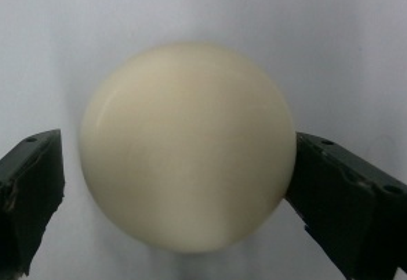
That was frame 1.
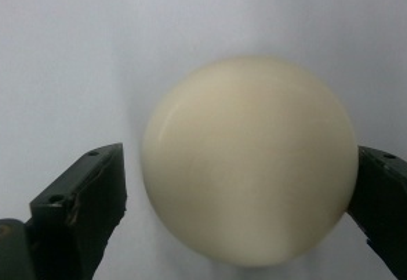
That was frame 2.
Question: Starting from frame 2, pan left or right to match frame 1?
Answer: Right.

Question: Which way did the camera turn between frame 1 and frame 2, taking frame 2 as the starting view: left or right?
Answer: Right.

